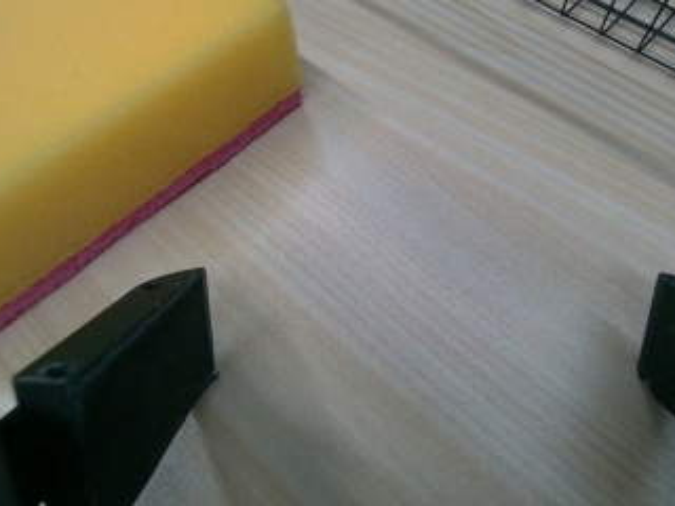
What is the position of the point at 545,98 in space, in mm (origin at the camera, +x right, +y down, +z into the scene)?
(61, -45, 128)

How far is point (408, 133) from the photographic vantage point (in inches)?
4.96

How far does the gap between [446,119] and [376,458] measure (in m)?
0.090

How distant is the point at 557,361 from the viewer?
3.72 inches

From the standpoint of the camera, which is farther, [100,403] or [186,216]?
[186,216]

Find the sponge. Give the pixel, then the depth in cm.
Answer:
(91, 135), 9.8 cm

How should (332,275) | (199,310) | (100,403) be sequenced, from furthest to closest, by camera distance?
(332,275) → (199,310) → (100,403)

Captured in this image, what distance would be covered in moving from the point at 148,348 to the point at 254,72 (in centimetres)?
7.5

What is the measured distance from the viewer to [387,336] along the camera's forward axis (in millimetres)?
101

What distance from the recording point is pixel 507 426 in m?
0.090

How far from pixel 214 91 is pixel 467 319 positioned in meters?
0.078

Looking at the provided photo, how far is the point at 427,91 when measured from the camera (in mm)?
133

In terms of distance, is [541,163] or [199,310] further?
[541,163]

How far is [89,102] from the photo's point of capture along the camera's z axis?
0.100 meters

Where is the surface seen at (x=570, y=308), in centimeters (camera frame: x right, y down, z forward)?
(5.3, 1.3, 9.9)

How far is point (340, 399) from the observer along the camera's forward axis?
9.6 cm

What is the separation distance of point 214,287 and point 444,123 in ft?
0.248

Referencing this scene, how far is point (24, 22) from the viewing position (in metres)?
0.114
